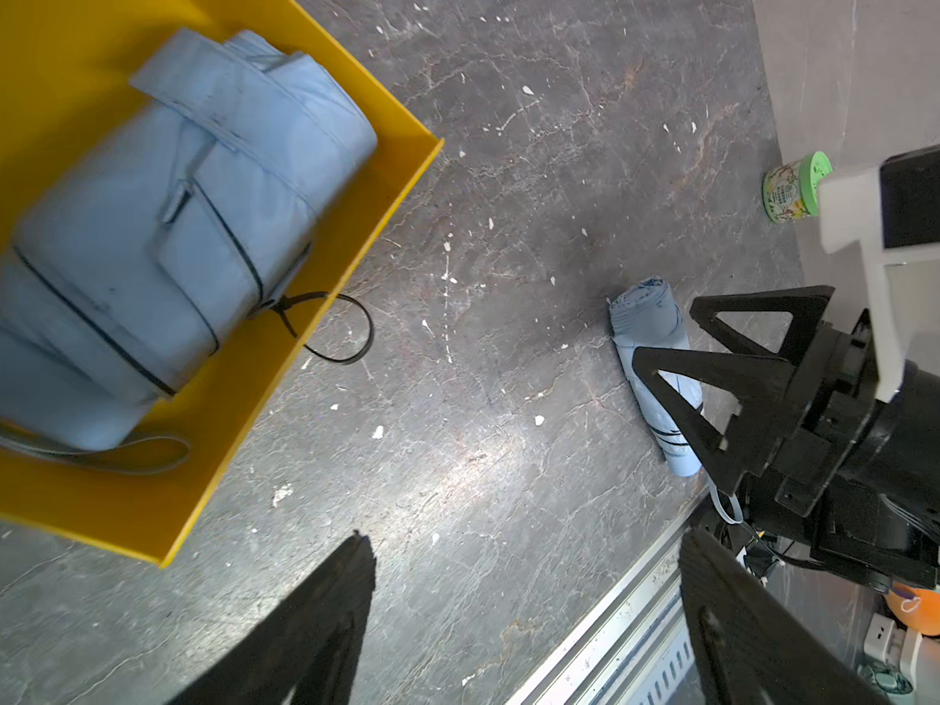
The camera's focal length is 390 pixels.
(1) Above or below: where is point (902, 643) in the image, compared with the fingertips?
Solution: below
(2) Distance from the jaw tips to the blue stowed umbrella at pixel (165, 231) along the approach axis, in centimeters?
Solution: 8.0 centimeters
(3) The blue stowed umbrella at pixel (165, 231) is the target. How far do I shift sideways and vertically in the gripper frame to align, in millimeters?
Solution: left: 130 millimeters / up: 56 millimeters
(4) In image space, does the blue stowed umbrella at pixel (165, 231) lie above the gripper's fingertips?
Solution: yes
